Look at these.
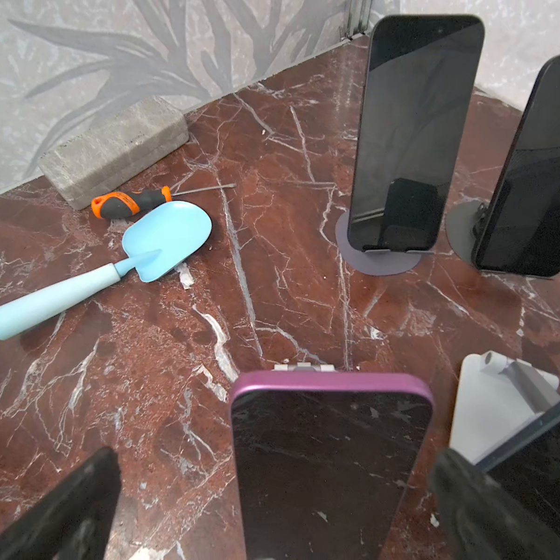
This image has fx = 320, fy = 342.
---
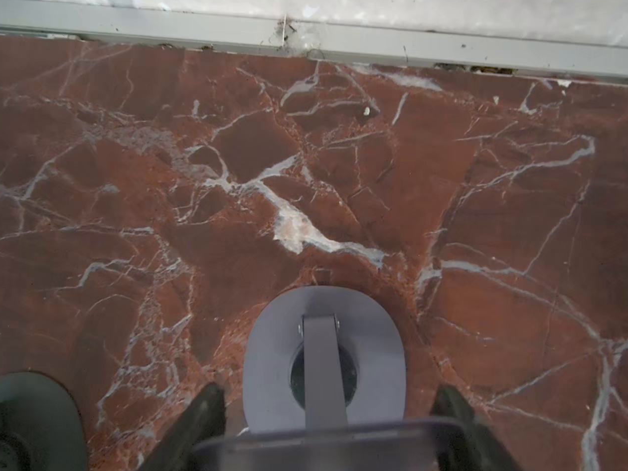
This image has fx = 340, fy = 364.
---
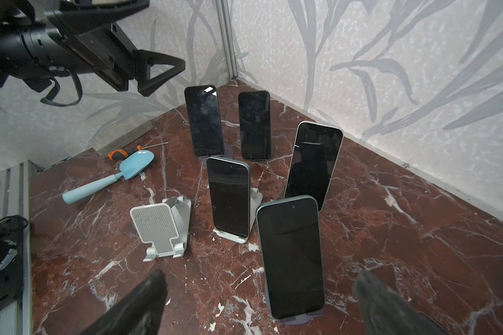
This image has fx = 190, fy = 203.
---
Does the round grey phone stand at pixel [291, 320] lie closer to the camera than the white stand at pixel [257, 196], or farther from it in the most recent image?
closer
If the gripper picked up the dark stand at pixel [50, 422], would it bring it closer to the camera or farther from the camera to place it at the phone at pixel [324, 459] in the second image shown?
closer
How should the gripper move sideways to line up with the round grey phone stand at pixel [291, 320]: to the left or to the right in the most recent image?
right
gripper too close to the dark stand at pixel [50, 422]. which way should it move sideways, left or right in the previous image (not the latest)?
right
